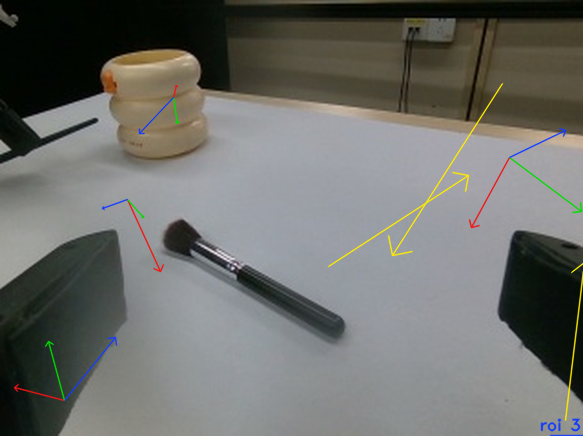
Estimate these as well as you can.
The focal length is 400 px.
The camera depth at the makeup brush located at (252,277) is 242 millimeters.
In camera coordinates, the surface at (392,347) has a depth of 208 millimeters.
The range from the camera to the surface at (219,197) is 351 millimeters.
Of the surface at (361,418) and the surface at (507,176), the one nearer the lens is the surface at (361,418).
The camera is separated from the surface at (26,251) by 291 millimeters.
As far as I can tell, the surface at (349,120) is 502 millimeters from the camera.
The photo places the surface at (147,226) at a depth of 316 millimeters.
